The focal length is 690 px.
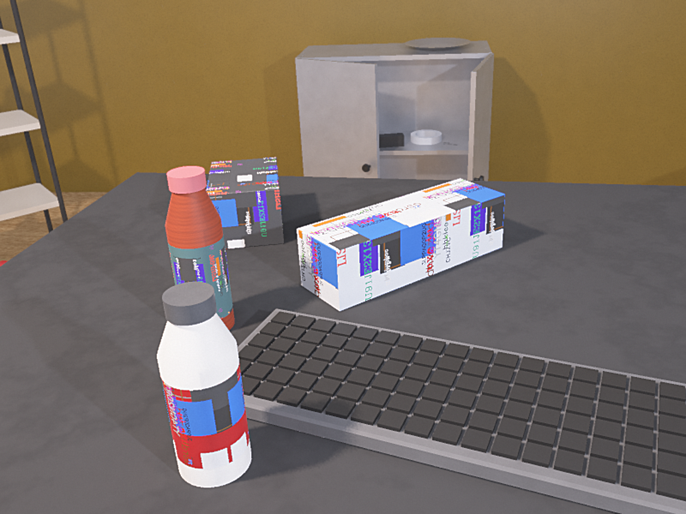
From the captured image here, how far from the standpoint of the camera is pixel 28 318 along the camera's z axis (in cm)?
64.1

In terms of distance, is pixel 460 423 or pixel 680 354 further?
pixel 680 354

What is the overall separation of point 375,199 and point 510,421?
0.47m

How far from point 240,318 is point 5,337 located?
0.21m

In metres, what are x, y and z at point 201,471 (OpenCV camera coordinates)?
(-0.088, 0.134, 0.429)

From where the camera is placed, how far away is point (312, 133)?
2.29 metres

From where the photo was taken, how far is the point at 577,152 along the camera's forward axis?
107.40 inches

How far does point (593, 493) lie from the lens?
0.40 meters

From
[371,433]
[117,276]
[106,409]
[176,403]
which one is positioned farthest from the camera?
[117,276]

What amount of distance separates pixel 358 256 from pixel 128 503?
28.6cm

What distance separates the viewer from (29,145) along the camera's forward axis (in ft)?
7.54

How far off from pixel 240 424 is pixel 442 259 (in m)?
0.32

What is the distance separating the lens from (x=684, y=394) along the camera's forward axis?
1.538 feet

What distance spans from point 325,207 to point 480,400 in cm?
43.6

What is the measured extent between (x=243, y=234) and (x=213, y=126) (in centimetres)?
221.7

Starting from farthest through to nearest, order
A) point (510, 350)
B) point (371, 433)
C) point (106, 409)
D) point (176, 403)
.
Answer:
point (510, 350) → point (106, 409) → point (371, 433) → point (176, 403)

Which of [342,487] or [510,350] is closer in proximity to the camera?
[342,487]

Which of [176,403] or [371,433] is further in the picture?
[371,433]

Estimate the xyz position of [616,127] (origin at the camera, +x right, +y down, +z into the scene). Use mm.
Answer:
(1064, -505, 2666)

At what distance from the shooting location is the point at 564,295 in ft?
2.08

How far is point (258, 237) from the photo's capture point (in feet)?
2.49

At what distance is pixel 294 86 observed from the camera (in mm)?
2754

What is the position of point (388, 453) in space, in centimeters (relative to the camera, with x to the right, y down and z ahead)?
(3.0, 12.9, 45.1)
